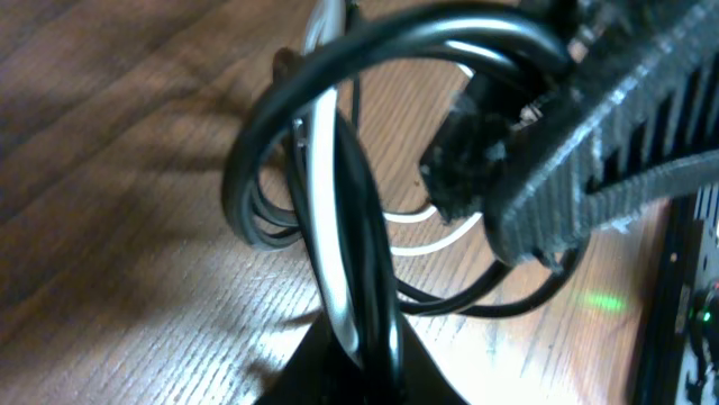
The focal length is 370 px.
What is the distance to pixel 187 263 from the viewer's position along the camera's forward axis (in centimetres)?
13.7

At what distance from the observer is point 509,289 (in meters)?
0.232

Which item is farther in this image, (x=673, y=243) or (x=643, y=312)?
(x=673, y=243)

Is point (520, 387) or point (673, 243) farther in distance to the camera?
point (673, 243)

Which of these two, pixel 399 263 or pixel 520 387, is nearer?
pixel 399 263

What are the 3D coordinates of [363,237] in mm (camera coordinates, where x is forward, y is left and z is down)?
(63, 0, 6)

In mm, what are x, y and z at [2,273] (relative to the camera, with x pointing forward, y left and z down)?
(110, 110, 22)

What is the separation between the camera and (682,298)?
1.044ft

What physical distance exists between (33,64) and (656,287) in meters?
0.463

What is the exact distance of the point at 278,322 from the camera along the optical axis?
154 mm

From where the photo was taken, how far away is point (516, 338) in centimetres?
23.3

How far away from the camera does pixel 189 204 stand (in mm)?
139

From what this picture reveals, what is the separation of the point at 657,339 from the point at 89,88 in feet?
1.416

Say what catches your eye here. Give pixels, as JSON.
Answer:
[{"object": "white cable", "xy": [327, 225]}, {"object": "black cable", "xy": [366, 225]}]

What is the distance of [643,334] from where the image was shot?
323 millimetres

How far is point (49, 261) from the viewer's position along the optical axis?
0.382 ft

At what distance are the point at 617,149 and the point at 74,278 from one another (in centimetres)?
15.2

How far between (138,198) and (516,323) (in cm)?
22.2
